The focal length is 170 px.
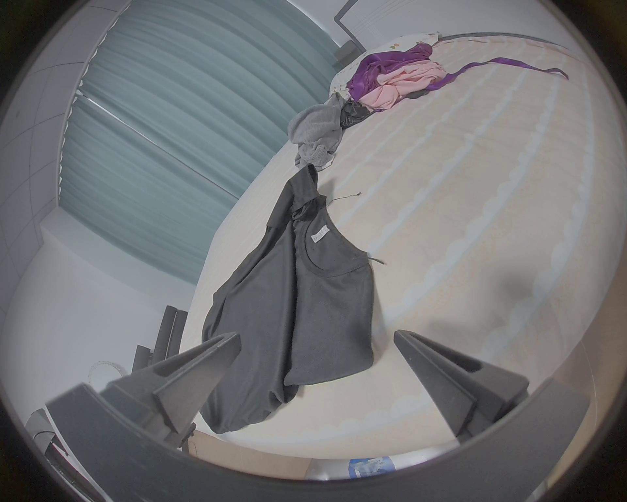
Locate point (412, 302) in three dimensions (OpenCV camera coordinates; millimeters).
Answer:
(89, 45, 135)

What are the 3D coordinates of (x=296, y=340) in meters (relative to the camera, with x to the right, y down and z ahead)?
(-0.021, 0.112, 0.199)

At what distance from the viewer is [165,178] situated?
125.4 centimetres

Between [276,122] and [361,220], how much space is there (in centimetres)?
151.4

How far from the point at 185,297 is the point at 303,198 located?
2645 millimetres

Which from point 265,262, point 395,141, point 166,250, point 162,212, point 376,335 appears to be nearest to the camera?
point 376,335

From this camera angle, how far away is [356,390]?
0.129 meters

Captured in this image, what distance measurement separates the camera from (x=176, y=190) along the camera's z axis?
1.369 m

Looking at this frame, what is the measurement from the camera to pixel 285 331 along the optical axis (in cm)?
21.0

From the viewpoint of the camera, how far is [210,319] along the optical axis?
44.9cm

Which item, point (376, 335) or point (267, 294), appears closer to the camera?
point (376, 335)

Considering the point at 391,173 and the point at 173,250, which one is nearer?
the point at 391,173

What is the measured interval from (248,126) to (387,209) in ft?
5.139

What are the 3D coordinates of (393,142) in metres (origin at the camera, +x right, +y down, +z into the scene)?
(0.144, -0.193, 0.251)

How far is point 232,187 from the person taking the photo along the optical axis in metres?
1.525

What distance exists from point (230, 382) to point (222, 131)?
1.698 metres

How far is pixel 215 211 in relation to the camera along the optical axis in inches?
64.50

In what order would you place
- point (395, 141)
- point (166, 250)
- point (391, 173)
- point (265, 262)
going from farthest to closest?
point (166, 250) > point (265, 262) > point (395, 141) > point (391, 173)

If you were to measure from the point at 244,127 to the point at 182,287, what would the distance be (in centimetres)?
225.5

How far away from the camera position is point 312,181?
0.911ft

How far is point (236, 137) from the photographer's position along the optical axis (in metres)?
1.233

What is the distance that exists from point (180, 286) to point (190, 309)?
1704 mm
